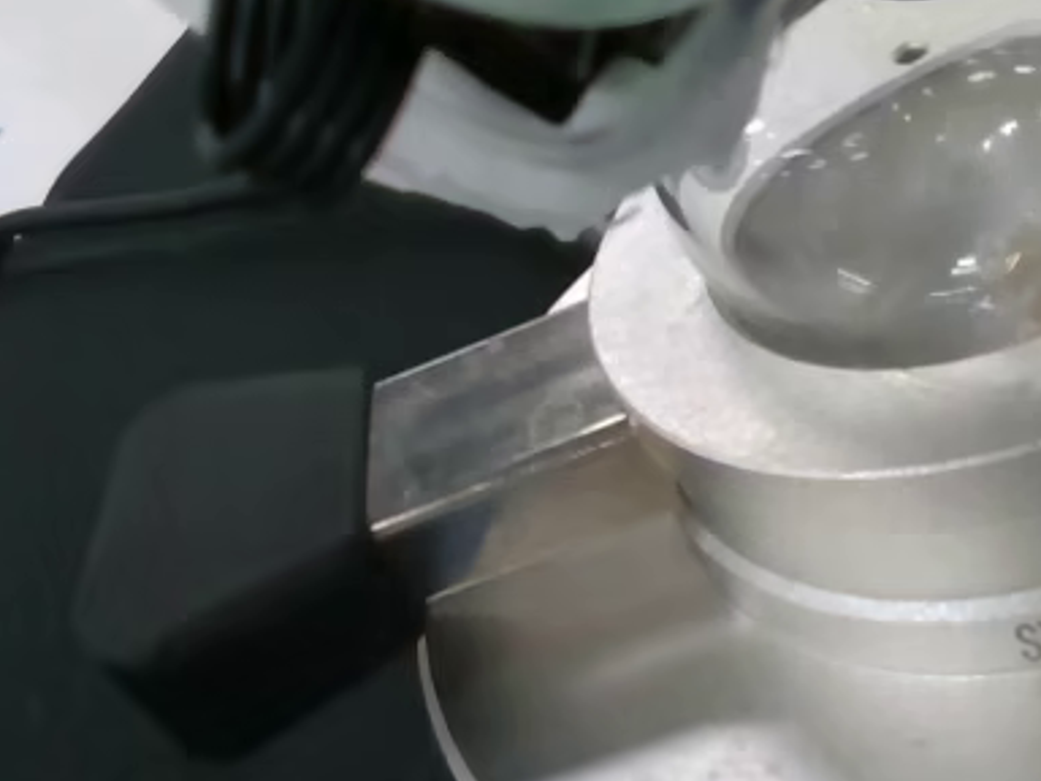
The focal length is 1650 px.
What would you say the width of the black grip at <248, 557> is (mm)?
I'd say 31mm.

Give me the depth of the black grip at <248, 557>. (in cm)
16.6cm.

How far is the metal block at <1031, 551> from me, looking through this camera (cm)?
Maybe 14.3cm.

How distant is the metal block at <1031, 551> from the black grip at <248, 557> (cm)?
7.7cm

